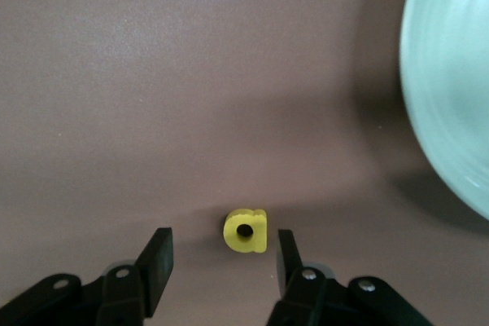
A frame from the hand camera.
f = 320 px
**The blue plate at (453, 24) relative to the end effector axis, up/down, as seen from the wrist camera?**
11.2 cm up

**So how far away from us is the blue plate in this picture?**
15.0 cm

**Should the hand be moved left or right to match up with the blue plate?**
right

